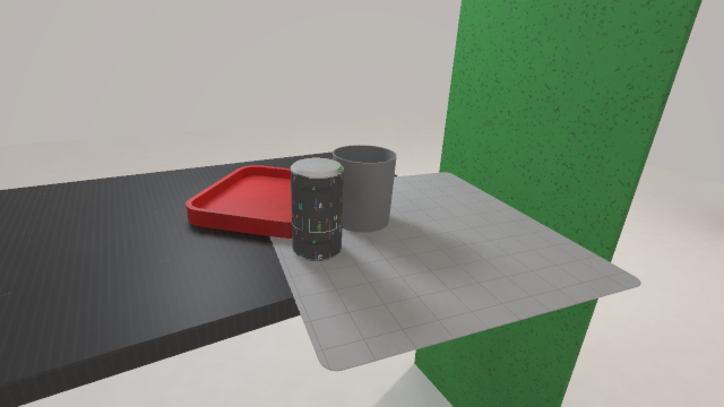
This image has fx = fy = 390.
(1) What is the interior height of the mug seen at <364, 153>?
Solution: roughly 4 in
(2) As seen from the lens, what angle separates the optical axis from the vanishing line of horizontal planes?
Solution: roughly 23 degrees
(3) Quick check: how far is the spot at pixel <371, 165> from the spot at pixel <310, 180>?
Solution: roughly 5 in
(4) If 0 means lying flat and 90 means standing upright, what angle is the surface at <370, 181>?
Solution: roughly 88 degrees
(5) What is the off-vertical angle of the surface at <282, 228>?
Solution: roughly 0 degrees
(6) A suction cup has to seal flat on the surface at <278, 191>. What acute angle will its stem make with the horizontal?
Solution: roughly 90 degrees
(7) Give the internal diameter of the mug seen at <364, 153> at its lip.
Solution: roughly 4 in
